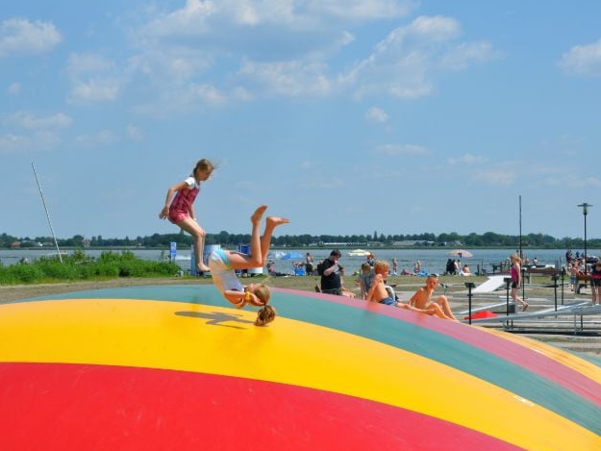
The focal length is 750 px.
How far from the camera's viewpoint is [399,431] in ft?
13.6

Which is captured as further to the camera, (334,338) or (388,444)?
(334,338)

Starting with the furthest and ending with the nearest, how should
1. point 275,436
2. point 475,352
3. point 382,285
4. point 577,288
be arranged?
point 577,288, point 382,285, point 475,352, point 275,436

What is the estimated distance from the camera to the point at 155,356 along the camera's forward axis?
14.9 feet

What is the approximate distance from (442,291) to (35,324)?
911 inches

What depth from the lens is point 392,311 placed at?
7.86 m

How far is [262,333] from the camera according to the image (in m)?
5.25

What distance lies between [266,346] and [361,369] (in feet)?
2.08

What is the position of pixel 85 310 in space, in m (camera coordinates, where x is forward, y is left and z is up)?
(5.68, 1.62, -0.64)

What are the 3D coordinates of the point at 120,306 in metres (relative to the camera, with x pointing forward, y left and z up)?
(5.87, 1.40, -0.63)

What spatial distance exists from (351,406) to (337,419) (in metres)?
0.22

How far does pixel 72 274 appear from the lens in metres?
31.8

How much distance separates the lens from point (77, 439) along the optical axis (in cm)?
359

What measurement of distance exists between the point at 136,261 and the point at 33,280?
7.78 metres

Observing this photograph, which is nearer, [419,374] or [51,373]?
[51,373]

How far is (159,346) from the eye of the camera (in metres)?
4.72

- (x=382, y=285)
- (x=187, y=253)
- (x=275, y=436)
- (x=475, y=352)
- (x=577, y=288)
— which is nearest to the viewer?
(x=275, y=436)

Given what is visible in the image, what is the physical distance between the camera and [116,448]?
355 cm

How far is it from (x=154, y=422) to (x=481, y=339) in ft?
15.3

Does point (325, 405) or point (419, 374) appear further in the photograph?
point (419, 374)

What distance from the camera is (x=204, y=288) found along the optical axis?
23.7 ft

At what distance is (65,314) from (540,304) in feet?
56.7

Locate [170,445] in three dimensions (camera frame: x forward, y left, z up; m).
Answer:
(3.60, 0.62, -1.05)
